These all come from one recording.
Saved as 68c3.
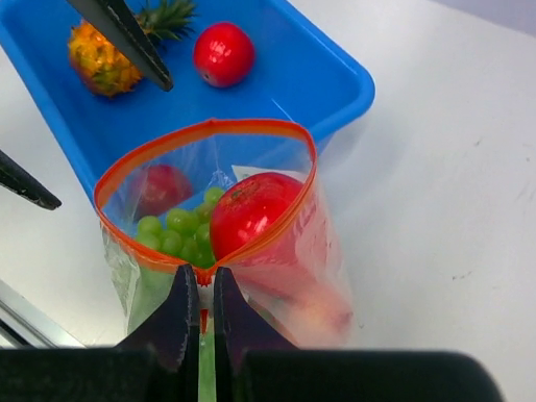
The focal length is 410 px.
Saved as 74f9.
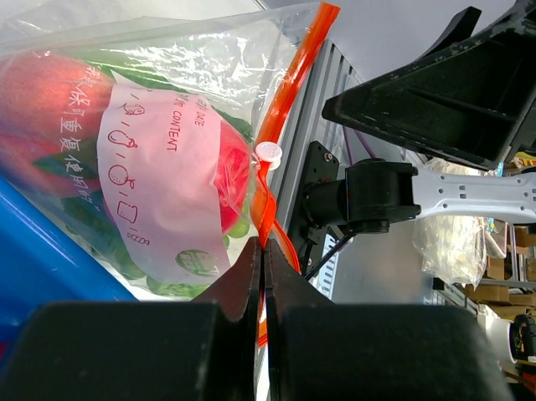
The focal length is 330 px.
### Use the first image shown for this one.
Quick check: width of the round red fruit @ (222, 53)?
about 3.0 in

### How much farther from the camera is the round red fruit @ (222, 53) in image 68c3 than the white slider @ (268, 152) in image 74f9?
14.1 in

